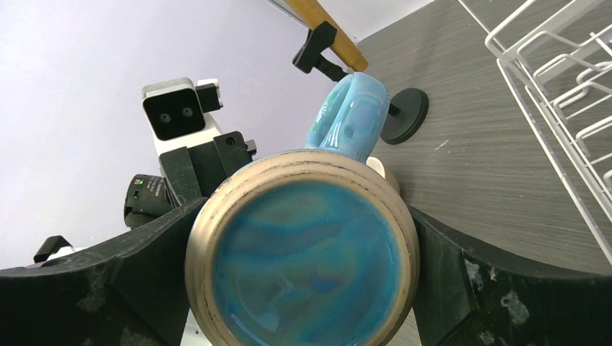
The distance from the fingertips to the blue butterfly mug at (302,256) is 0.047 metres.
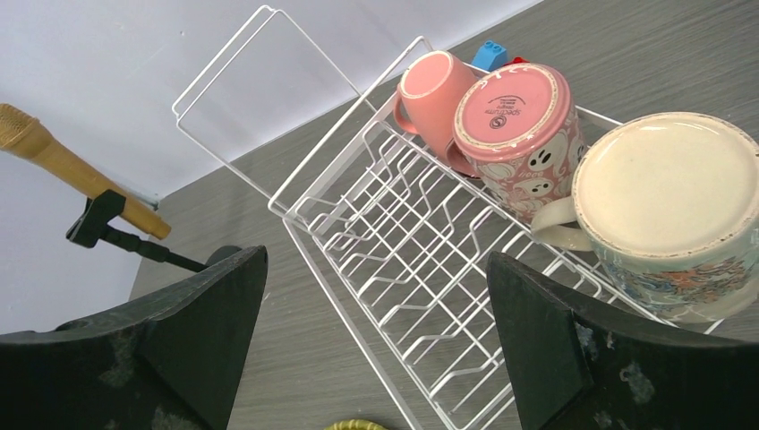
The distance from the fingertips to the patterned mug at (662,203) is 0.132 metres.
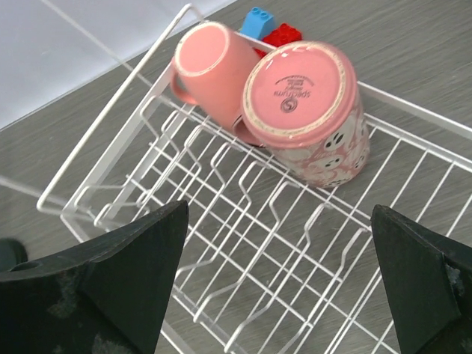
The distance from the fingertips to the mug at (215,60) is 0.181 metres.
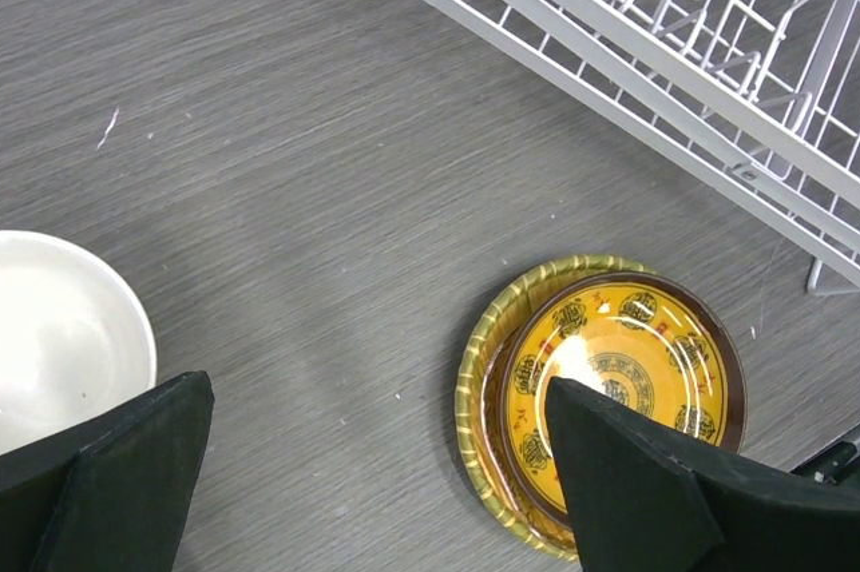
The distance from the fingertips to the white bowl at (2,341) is 0.226 metres.
